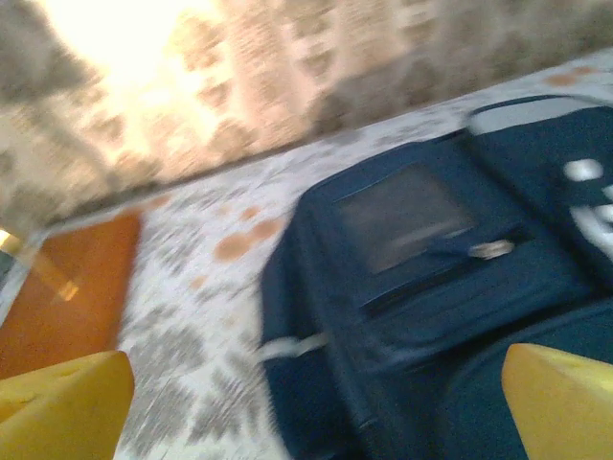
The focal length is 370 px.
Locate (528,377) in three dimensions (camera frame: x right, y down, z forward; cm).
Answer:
(4.9, 3.3, 8.4)

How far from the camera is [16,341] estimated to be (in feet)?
1.132

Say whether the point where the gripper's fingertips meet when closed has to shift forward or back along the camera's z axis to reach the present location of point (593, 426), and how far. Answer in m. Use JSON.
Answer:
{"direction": "back", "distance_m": 0.029}

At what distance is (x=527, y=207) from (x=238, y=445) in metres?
0.248

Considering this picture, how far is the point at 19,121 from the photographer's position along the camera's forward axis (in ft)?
1.452

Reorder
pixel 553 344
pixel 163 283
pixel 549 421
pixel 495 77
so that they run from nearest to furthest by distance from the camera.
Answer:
pixel 549 421 < pixel 553 344 < pixel 163 283 < pixel 495 77

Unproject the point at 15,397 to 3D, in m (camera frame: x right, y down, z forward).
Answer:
(-0.057, 0.032, 0.072)

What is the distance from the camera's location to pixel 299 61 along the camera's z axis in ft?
1.570

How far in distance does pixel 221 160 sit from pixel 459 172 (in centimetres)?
35.9

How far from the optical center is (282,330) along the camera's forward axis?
0.266 meters

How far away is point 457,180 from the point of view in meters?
0.270

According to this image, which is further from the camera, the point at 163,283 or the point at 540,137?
the point at 163,283

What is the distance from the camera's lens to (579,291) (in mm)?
187

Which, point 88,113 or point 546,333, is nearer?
point 546,333

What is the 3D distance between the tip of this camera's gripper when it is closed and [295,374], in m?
0.161

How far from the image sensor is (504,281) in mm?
202

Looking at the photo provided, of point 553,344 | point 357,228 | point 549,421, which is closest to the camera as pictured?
point 549,421

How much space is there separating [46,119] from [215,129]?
200 mm

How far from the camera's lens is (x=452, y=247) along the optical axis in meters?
0.231

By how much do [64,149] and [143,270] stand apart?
0.211 m

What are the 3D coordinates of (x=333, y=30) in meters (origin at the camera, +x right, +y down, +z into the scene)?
(0.030, -0.251, 0.465)

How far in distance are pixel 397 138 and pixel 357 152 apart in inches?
2.23

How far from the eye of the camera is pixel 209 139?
513mm

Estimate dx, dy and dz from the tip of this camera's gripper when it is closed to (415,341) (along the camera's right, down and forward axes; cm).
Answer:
(5.4, 2.5, 10.4)

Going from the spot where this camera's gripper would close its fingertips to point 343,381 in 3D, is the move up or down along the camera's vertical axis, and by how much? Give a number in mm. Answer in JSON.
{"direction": "down", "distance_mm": 53}

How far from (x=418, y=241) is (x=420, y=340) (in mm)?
72
